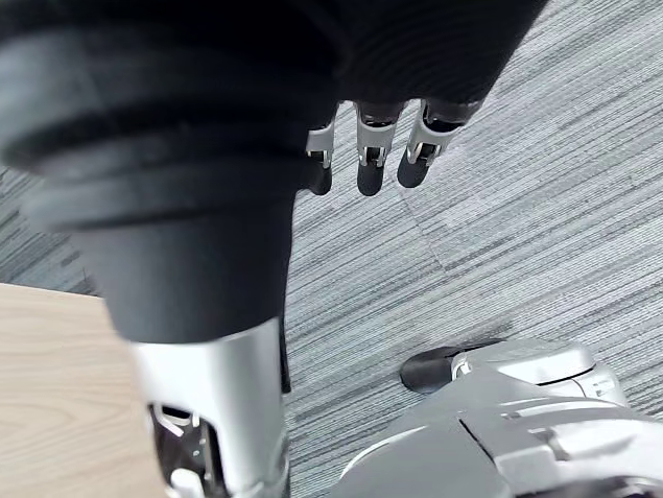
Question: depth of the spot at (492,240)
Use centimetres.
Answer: About 58.0 centimetres.

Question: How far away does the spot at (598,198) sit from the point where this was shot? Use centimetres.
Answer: Somewhere near 54.7 centimetres.

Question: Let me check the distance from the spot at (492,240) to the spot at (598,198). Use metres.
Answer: About 0.181 metres.

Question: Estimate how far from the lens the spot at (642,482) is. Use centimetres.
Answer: The camera is 9.0 centimetres from the spot at (642,482).

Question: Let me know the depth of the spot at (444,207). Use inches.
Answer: Around 24.5 inches.

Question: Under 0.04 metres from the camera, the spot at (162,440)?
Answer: No

